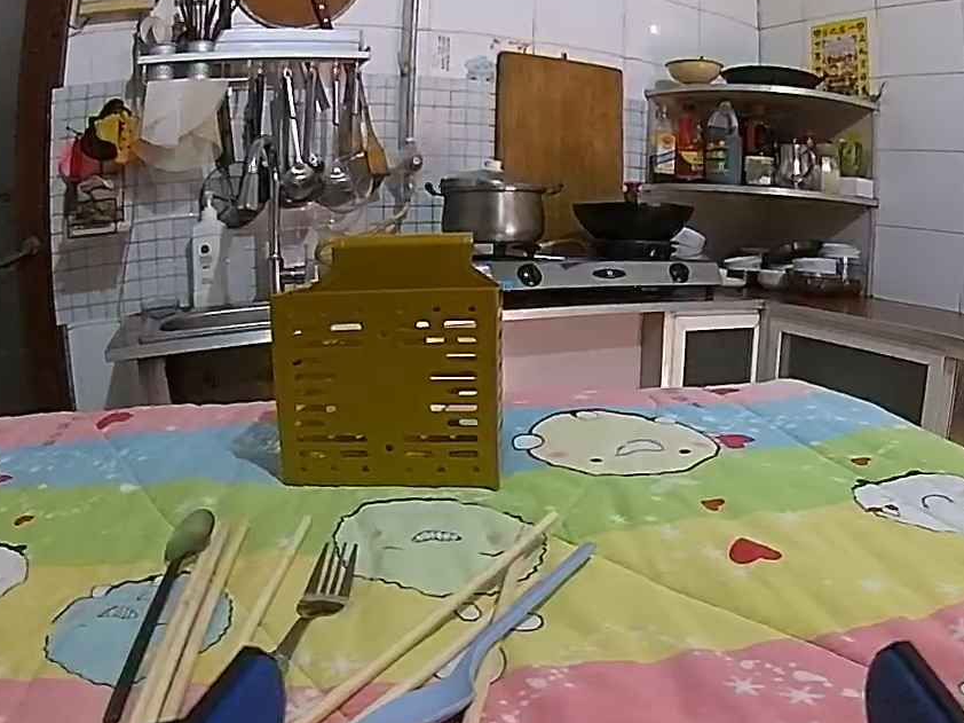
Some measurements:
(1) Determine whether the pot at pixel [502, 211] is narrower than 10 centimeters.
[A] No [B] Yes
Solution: [A] No
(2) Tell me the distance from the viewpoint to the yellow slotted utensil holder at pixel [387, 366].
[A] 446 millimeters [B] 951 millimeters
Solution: [A] 446 millimeters
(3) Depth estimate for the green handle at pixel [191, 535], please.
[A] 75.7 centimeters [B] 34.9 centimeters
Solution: [B] 34.9 centimeters
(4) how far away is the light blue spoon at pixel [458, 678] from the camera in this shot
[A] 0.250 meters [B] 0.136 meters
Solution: [A] 0.250 meters
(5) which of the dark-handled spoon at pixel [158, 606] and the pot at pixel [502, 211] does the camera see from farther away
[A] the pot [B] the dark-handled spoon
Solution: [A] the pot
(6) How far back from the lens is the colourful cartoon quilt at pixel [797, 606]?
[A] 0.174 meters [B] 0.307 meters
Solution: [B] 0.307 meters
